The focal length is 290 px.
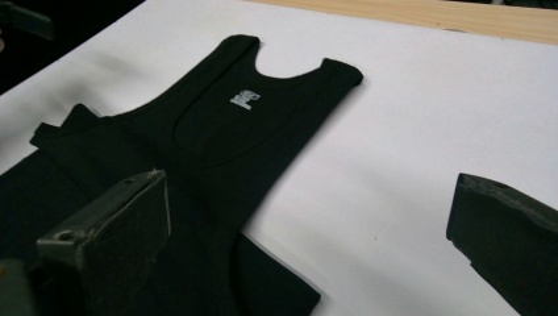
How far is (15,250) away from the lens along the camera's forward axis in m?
0.263

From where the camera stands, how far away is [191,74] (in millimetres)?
364

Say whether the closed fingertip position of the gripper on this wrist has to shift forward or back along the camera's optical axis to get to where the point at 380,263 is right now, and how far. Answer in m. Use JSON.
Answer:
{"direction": "forward", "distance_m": 0.069}

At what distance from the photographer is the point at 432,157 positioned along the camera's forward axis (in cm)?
21.6

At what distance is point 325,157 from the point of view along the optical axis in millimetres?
239

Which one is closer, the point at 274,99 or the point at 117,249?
the point at 117,249

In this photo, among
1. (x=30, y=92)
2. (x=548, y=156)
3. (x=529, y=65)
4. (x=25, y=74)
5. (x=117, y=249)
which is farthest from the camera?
(x=25, y=74)

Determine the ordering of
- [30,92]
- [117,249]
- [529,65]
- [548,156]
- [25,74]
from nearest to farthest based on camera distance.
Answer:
1. [117,249]
2. [548,156]
3. [529,65]
4. [30,92]
5. [25,74]

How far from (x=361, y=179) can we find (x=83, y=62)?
500mm

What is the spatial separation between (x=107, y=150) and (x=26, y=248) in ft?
0.371

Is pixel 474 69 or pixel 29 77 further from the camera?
pixel 29 77

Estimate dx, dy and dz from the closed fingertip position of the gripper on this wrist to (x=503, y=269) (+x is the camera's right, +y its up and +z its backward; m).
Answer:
(0.049, -0.020, 0.039)

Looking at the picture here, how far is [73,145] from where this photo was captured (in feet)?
1.086

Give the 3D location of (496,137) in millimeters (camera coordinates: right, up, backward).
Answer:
(164, 16, -213)

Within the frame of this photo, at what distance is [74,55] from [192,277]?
50.0cm

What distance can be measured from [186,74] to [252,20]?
13.2 cm

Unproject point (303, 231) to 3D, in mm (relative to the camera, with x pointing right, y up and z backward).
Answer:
(18, -52, -206)

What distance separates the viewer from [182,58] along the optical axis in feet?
1.306

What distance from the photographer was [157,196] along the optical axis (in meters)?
0.082

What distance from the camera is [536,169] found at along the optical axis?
19.2 centimetres

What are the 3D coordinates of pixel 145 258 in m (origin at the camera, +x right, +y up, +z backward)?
(-0.035, -0.026, -0.075)

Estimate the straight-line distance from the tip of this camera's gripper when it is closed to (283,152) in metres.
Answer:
0.140

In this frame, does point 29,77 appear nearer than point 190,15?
No

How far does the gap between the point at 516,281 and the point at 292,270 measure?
139mm

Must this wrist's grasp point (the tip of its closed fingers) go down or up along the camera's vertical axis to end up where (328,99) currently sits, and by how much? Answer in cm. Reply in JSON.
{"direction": "up", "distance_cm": 6.6}

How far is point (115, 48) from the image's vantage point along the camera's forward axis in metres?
0.477
